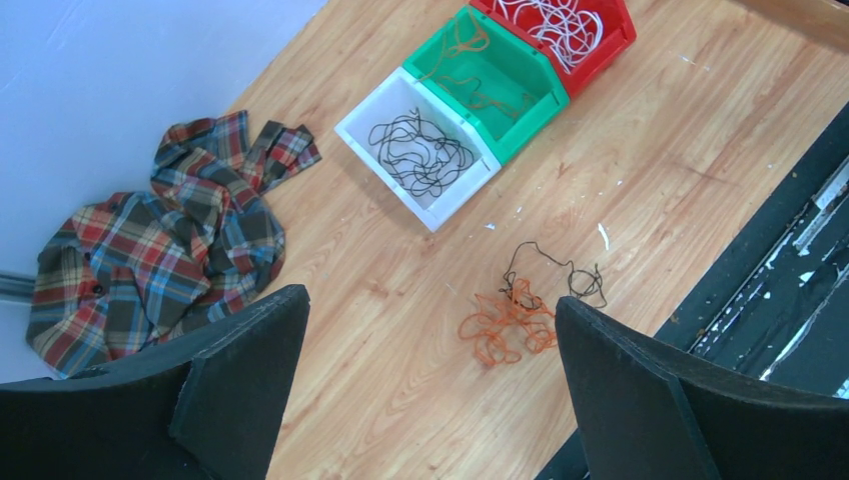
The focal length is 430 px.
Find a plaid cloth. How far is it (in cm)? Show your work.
Location: (160, 259)
Edge pixels: (46, 361), (306, 129)
Size in pixels = sqrt((306 - 46)**2 + (361 - 129)**2) = 348 px
True size ~ 46.9 cm
Depth = focal length * true size / size in pixels = 430 * 46.9 / 348 = 58.0 cm
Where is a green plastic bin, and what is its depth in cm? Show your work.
Location: (505, 75)
Edge pixels: (441, 29), (541, 128)
Size in pixels = sqrt((541 - 441)**2 + (128 - 29)**2) = 141 px
True size ~ 18.5 cm
Depth = focal length * true size / size in pixels = 430 * 18.5 / 141 = 56.4 cm
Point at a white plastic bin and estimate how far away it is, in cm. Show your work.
Location: (398, 97)
Edge pixels: (370, 94), (469, 197)
Size in pixels = sqrt((469 - 370)**2 + (197 - 94)**2) = 143 px
True size ~ 18.6 cm
Depth = focal length * true size / size in pixels = 430 * 18.6 / 143 = 55.9 cm
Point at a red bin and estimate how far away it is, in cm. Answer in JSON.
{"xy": [620, 34], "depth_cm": 54.0}
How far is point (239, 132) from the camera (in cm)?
68.2
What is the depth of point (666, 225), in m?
0.505
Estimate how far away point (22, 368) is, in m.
0.543
